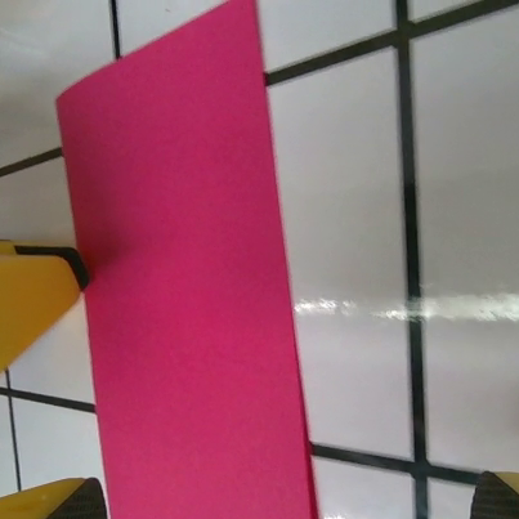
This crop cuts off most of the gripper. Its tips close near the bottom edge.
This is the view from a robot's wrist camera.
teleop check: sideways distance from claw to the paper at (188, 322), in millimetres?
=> left: 31
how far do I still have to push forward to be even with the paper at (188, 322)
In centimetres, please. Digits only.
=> 7.6
